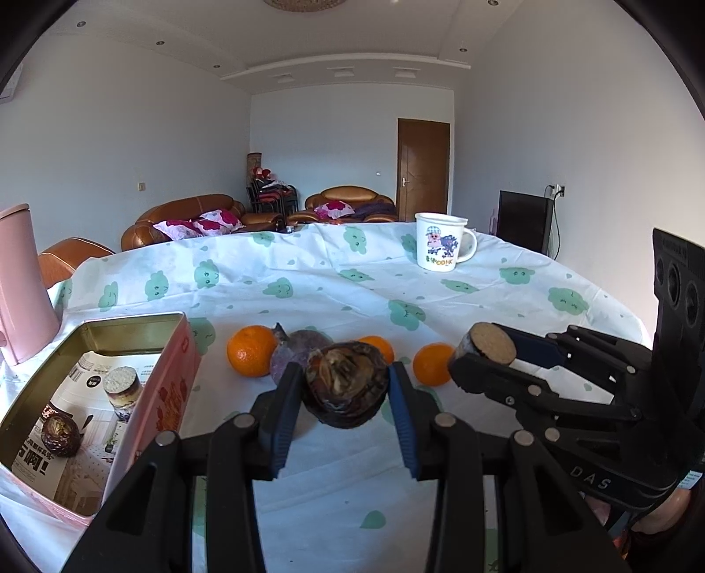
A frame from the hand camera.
**what is distance of the pink tin box to the camera
[inches] Digits only.**
8

**Please tell me the depth of the white cartoon mug as seen from the camera. [inches] Digits only.**
17

